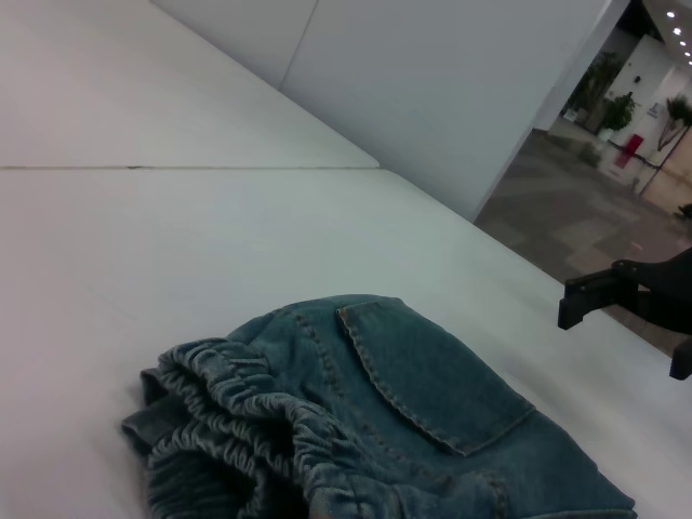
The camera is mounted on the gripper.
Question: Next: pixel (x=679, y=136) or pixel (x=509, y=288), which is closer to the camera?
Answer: Looks like pixel (x=509, y=288).

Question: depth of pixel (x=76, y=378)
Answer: Roughly 32.2 cm.

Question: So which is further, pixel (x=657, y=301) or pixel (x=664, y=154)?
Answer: Pixel (x=664, y=154) lies farther out.

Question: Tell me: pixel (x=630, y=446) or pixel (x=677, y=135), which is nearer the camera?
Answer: Pixel (x=630, y=446) is nearer.

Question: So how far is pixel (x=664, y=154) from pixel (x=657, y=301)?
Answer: Best guess: 559.5 cm.

